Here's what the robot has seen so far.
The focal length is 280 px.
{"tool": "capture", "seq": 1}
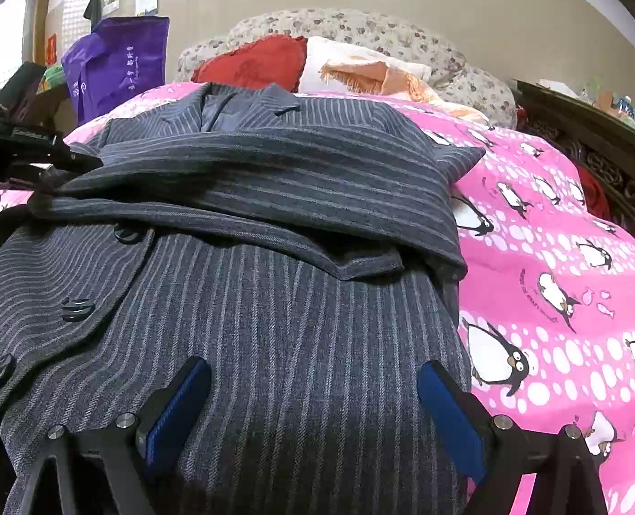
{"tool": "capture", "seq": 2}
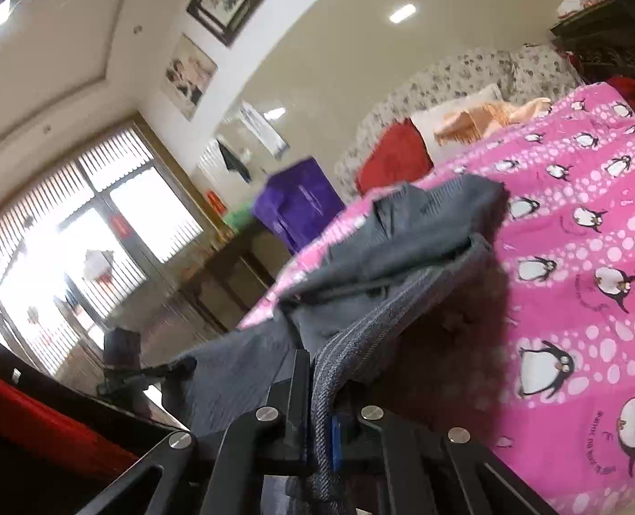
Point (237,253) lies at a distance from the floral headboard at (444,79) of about 192.2 cm.
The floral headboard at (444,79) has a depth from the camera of 91.2 cm.
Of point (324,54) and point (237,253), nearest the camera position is point (324,54).
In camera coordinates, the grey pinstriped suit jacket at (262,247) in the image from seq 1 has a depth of 15.4 cm.
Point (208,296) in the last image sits 257.5 cm from the camera.
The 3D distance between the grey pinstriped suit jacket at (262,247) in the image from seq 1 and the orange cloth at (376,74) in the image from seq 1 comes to 69.3 cm.
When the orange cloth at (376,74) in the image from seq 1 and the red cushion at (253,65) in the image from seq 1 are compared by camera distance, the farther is the red cushion.
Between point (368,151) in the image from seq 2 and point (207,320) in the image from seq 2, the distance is 215.3 cm.
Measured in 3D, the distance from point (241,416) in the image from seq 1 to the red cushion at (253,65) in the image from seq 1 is 96.0 cm.
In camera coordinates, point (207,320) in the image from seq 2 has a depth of 256.3 cm.
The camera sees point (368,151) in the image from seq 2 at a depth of 131.2 cm.
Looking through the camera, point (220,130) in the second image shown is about 221.5 cm away.
